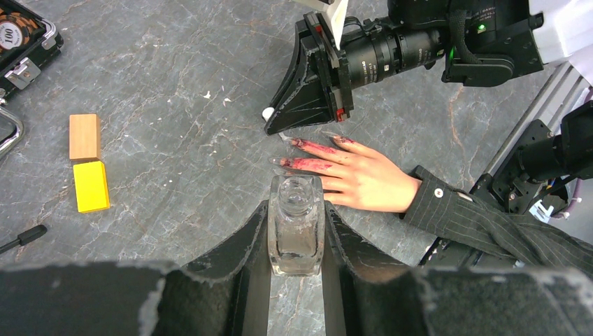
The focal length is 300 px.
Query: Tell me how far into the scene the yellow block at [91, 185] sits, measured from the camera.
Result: Around 0.307 meters
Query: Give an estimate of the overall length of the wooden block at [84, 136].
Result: Around 0.051 meters
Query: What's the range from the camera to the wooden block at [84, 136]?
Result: Around 0.318 meters
